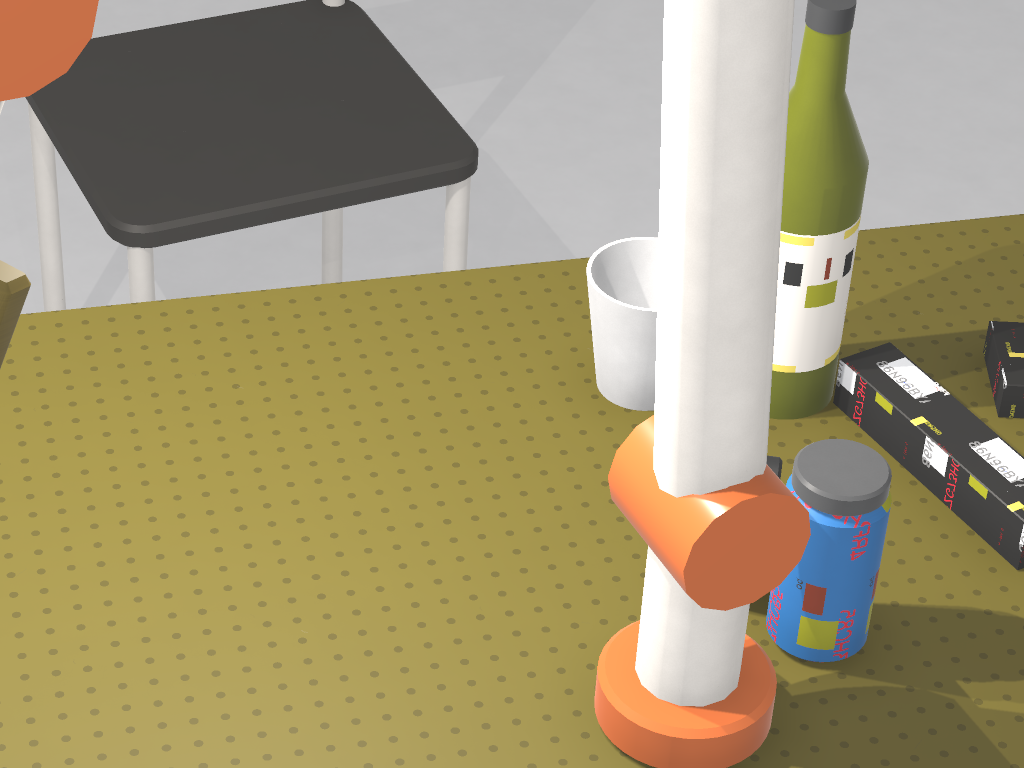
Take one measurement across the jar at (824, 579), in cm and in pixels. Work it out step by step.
Actual size: about 13.7 cm
Edge pixels: (811, 660), (847, 440)
Apparent size = sqrt((847 - 811)^2 + (660 - 440)^2) = 223 px
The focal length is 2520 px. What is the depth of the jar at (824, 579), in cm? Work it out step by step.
Depth = focal length * actual size / apparent size = 2520 * 13.7 / 223 = 154.8 cm
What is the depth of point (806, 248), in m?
1.623
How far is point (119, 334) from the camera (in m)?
1.749
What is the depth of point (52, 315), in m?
1.763
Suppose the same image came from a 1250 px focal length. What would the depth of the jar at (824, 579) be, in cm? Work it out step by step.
Depth = focal length * actual size / apparent size = 1250 * 13.7 / 223 = 76.8 cm
